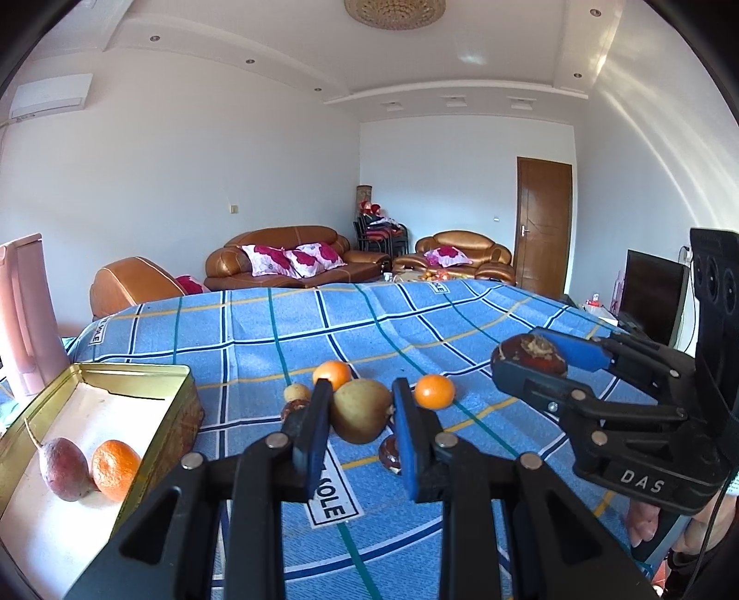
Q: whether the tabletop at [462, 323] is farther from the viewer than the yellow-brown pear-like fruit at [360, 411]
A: yes
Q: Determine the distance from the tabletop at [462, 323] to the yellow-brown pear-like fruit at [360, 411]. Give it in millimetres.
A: It comes to 394 mm.
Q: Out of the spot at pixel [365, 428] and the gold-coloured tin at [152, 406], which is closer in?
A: Pretty sure it's the spot at pixel [365, 428].
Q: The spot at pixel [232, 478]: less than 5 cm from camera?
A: no
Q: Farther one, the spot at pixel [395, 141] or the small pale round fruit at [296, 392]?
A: The spot at pixel [395, 141] is further.
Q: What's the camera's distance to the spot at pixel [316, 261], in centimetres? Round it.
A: Roughly 283 cm from the viewpoint.
